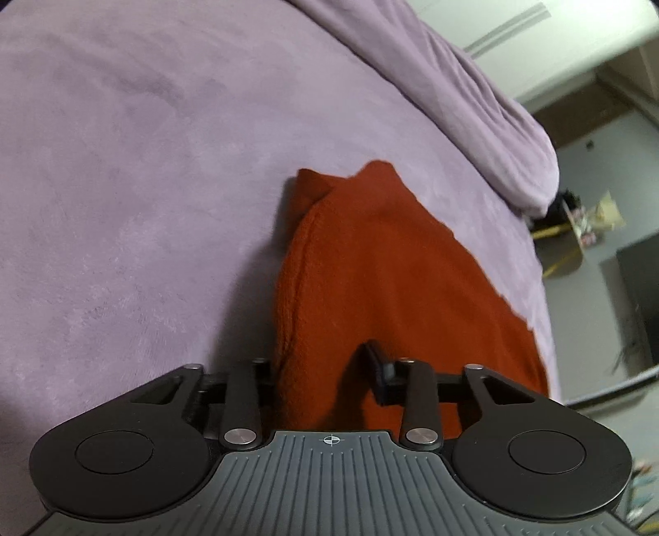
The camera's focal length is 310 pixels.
I'd like the distance from the camera to the side table seen at 577,231.
[a] 29.8 inches [b] 14.5 inches [c] 61.4 inches
[c]
How much distance separates the camera from pixel 407,433?
[a] 2.5 inches [b] 1.6 inches
[a]
Guess how far pixel 340,249 is from the lens.
[a] 14.3 inches [b] 6.7 inches [c] 3.2 inches
[b]
What's the distance from my viewpoint to pixel 296,53?
[a] 11.7 inches [b] 19.7 inches
[a]
how far is it pixel 160,502 to pixel 324,372
[a] 1.1 inches [b] 7.2 inches [c] 2.1 inches [d] 3.9 inches
[d]
